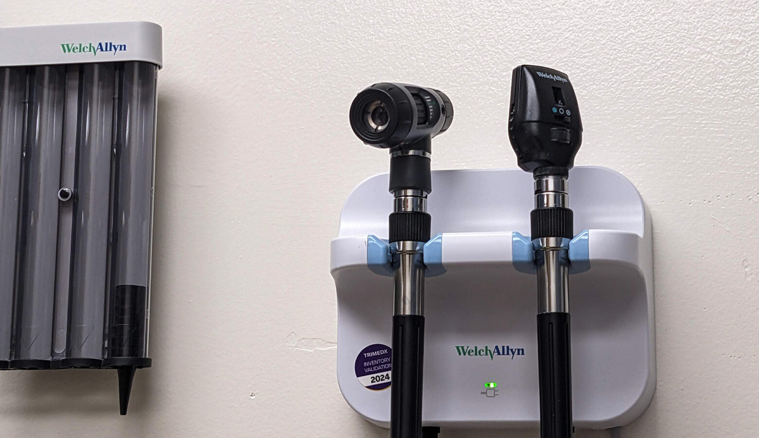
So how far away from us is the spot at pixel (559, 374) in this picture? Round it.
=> 0.67 meters.
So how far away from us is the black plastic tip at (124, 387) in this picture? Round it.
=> 0.77 meters.
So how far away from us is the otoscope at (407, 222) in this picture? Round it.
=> 0.71 meters.
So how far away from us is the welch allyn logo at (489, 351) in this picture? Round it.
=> 0.73 meters.
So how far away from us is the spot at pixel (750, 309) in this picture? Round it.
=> 0.72 meters.
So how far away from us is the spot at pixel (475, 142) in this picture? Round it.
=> 0.79 meters.
